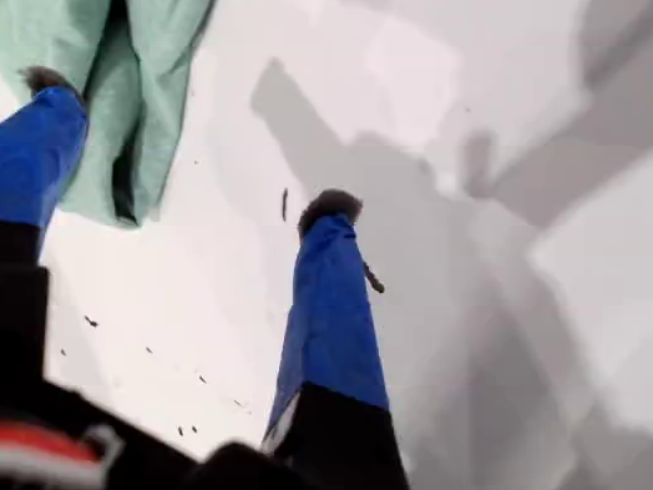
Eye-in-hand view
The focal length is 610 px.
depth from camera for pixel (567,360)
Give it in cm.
18.1
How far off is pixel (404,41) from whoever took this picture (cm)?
20.0
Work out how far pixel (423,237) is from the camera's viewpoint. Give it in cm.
20.5
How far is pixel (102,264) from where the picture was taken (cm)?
31.0
